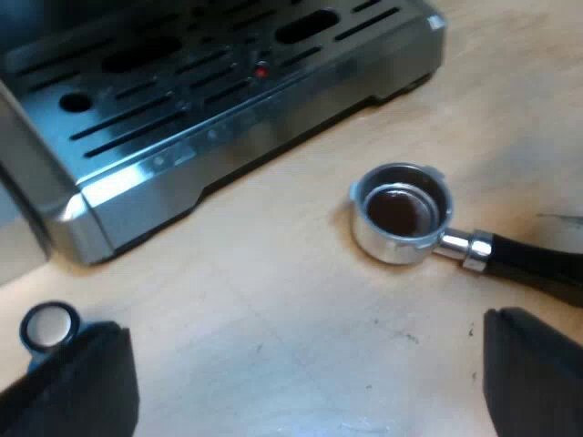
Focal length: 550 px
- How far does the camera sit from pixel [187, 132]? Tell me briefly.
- About 324 millimeters from the camera.
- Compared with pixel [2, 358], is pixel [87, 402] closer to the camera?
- yes
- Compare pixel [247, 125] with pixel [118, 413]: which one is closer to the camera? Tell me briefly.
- Pixel [118, 413] is closest.
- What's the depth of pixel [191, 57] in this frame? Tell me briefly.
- That's 359 millimeters.
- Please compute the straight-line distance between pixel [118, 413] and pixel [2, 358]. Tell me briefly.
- roughly 227 millimeters
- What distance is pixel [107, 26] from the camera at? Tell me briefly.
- The depth is 365 millimeters.
